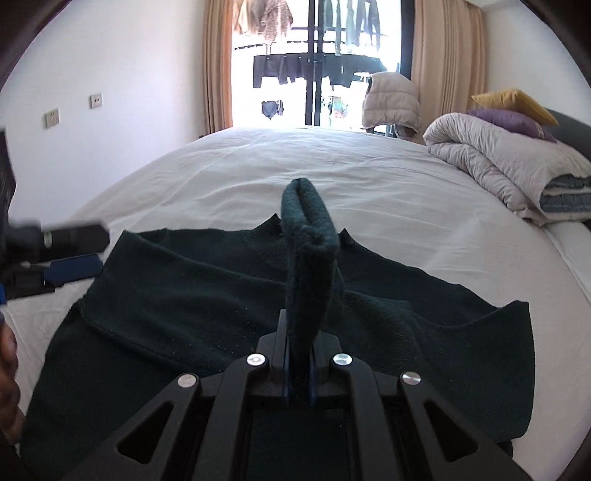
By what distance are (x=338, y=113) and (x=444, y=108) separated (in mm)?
1792

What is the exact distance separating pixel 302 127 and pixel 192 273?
1.229m

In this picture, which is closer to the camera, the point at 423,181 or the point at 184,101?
the point at 423,181

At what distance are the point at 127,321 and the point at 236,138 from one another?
89.8cm

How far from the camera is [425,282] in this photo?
23.2cm

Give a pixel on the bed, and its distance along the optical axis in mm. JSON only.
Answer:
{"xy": [259, 163], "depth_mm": 557}

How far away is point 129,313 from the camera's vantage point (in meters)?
0.172

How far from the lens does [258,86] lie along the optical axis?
2772 millimetres

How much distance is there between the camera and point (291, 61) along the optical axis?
96.92 inches

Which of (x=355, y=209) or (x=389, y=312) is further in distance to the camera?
(x=355, y=209)

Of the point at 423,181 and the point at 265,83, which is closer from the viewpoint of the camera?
the point at 423,181

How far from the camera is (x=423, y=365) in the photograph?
0.153 meters

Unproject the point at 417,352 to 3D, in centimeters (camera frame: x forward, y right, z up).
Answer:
(16.0, 10.2, -8.1)

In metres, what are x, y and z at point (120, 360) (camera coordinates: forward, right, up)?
(0.137, -0.152, -0.090)

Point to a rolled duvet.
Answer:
[510, 167]

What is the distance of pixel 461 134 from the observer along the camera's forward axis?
738 millimetres

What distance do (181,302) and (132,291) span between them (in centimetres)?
6.3

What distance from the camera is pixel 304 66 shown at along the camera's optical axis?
2436 mm

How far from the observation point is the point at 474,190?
0.581 metres

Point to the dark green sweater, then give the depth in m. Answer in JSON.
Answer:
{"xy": [192, 303], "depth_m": 0.195}

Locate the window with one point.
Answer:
[318,63]
